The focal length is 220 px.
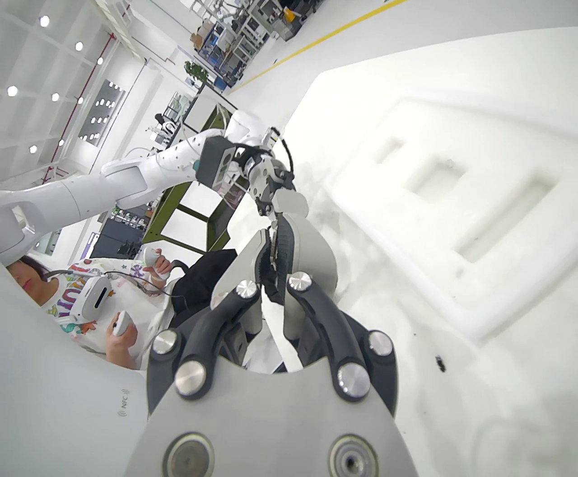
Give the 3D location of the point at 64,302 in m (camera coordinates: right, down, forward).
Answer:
(-0.684, 0.225, 0.667)

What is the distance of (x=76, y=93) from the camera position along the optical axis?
5.084 metres

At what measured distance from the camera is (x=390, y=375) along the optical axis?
6.1 centimetres

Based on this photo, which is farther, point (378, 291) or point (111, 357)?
point (111, 357)

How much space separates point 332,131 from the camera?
49.4cm

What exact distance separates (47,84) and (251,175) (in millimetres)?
6846

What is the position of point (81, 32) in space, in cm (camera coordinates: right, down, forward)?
(-426.4, -436.8, 421.0)

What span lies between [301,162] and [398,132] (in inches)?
10.78

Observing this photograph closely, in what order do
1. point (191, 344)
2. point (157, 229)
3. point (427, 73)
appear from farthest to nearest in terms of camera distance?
point (157, 229) → point (427, 73) → point (191, 344)

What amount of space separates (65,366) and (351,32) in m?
3.062

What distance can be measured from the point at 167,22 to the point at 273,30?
2.624m

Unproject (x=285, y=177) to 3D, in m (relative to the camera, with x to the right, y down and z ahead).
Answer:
(0.010, -0.081, 0.320)

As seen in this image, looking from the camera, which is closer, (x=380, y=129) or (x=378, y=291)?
(x=378, y=291)

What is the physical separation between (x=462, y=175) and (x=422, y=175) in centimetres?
4.7

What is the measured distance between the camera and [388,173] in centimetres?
29.8

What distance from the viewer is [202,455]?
0.143 ft

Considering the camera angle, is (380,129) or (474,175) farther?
(380,129)

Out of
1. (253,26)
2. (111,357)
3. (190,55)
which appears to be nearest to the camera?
(111,357)

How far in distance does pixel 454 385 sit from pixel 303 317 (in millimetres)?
223

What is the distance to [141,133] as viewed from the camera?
18.927 feet

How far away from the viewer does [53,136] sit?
16.990ft

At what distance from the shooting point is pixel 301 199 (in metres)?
0.321

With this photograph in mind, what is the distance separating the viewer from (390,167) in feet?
0.978
